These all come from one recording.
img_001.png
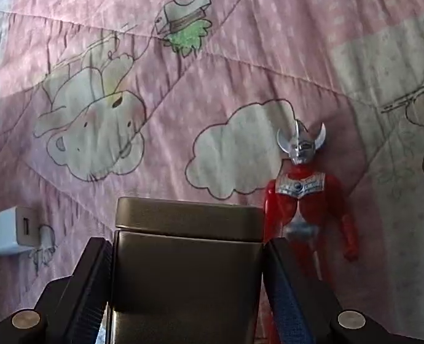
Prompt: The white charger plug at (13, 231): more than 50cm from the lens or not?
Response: No.

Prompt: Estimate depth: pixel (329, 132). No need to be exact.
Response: 17cm.

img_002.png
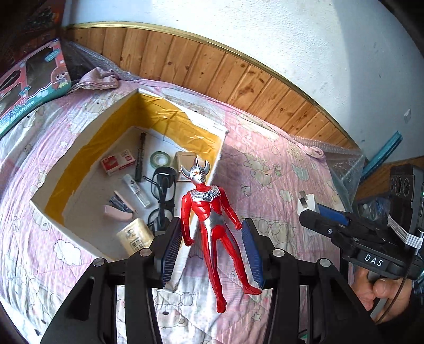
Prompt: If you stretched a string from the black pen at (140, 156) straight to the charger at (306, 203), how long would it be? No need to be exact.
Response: 32cm.

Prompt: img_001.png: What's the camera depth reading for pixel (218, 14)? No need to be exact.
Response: 22cm.

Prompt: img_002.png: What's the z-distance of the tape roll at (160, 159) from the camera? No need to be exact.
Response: 36cm.

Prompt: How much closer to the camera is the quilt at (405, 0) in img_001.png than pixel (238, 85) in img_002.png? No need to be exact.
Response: 35cm.

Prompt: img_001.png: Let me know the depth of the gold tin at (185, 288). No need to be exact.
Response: 11cm.

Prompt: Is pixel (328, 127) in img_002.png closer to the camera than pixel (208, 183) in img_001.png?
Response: No.

